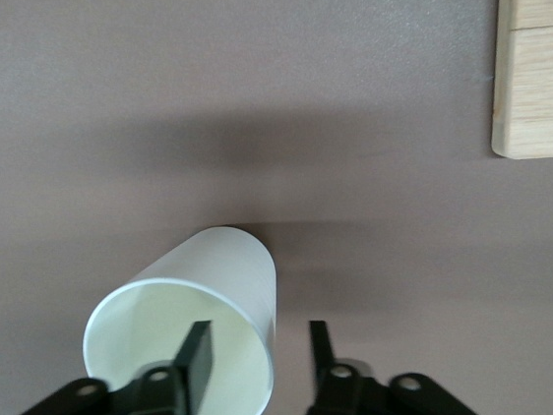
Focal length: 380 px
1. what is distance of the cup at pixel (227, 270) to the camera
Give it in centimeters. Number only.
16
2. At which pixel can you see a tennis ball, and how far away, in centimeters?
can't see any tennis ball
